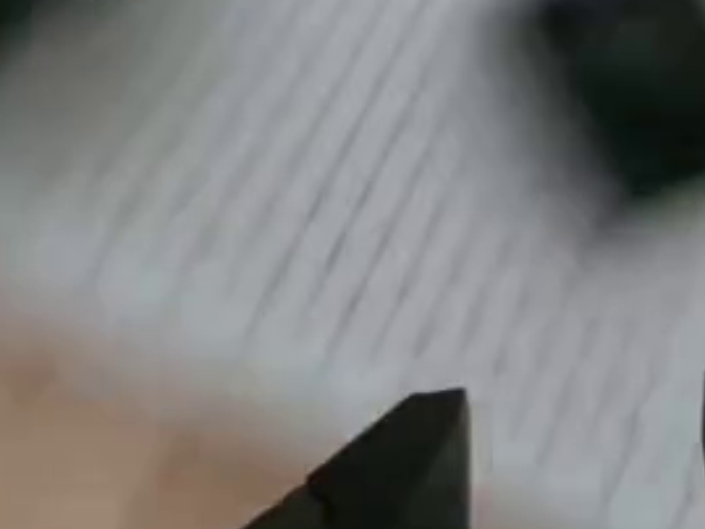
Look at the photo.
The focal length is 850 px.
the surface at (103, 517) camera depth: 0.314 metres
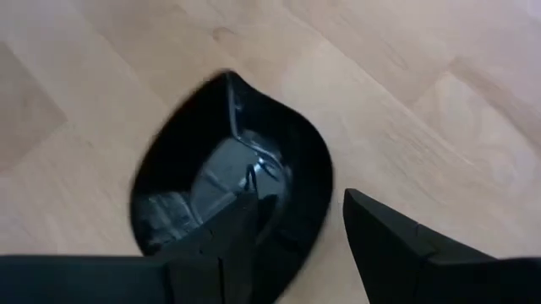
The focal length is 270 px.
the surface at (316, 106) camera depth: 0.153 metres
